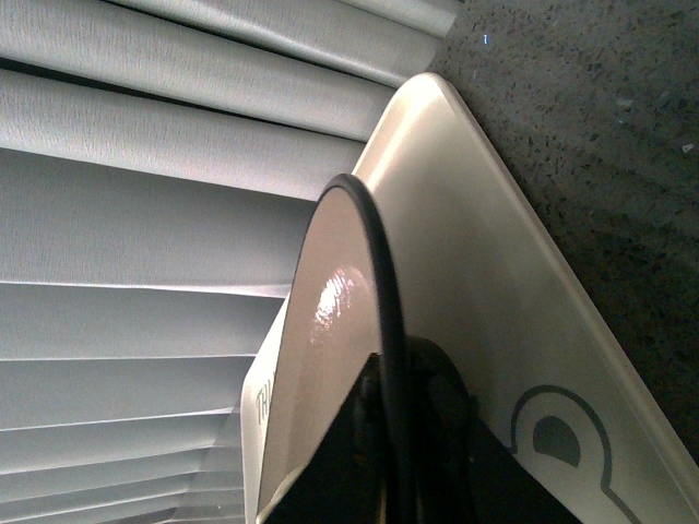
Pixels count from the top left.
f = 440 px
Give me the depth of the point at (151, 468).
Answer:
70.4 cm
Give me the depth of the point at (129, 133).
Answer:
21.7 cm
Give me the depth of the point at (315, 67).
Answer:
22.0 cm
Give me the depth of the point at (381, 286).
Answer:
9.1 cm
Give me the depth of the point at (142, 310).
Answer:
38.2 cm
Give me the depth of the point at (31, 325).
Answer:
34.5 cm
Work out how far the point at (31, 325) is from the point at (142, 310).
Answer:
8.2 cm
